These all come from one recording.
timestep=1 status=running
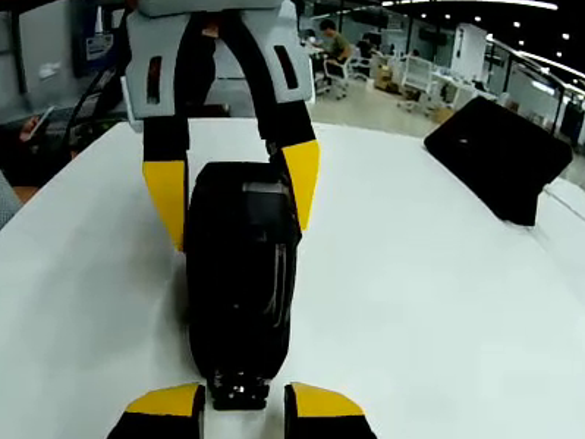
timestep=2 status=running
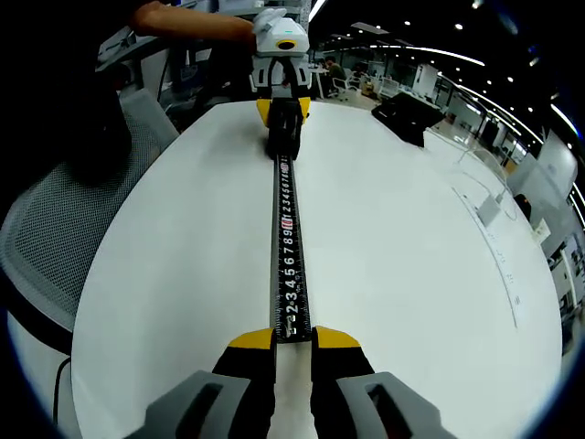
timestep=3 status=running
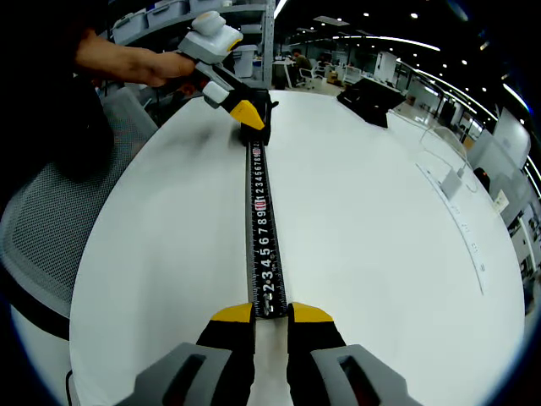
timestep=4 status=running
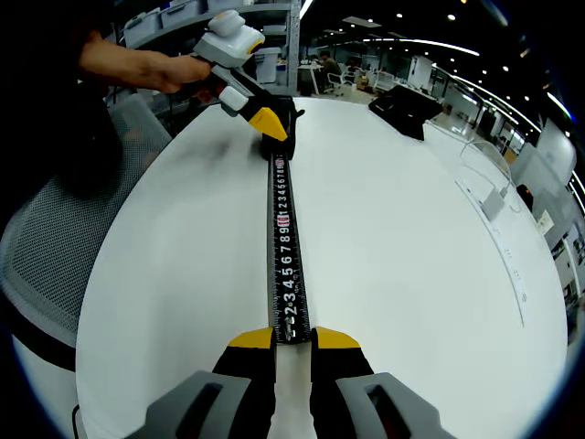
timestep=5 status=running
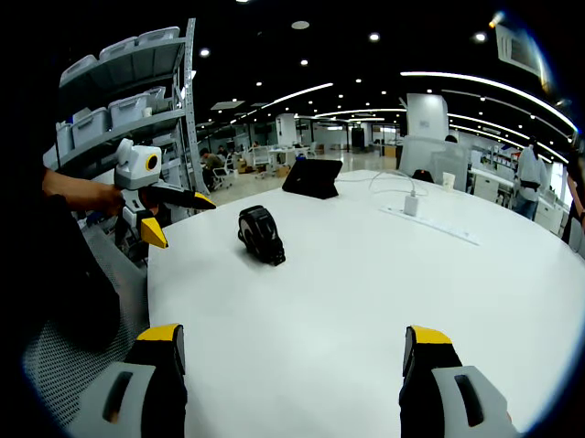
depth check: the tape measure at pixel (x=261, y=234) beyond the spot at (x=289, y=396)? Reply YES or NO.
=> YES.
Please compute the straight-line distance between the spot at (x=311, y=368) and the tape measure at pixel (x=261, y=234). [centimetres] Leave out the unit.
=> 21.3
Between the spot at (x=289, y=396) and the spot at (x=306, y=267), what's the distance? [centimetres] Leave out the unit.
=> 20.2
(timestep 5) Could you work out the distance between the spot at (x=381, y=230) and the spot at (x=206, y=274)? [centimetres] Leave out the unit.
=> 36.8
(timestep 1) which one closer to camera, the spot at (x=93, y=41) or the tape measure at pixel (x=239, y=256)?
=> tape measure at pixel (x=239, y=256)
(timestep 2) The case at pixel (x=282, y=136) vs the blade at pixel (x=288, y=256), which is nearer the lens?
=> blade
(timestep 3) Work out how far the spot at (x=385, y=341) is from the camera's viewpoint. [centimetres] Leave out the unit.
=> 10.3
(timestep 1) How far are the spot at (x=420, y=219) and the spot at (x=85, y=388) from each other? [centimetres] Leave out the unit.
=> 29.8
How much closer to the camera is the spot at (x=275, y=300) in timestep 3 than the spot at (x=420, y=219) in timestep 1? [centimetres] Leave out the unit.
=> 17.7
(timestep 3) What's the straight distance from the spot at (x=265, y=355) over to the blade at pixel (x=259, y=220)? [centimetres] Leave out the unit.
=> 11.3
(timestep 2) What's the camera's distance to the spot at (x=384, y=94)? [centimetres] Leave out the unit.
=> 334.9
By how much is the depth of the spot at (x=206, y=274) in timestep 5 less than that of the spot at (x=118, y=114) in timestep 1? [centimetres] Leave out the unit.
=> 51.7
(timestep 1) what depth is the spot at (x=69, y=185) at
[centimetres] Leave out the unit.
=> 26.8
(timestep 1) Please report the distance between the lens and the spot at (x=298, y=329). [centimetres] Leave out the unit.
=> 16.7
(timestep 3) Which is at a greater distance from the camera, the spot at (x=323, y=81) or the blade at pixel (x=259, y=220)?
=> spot at (x=323, y=81)
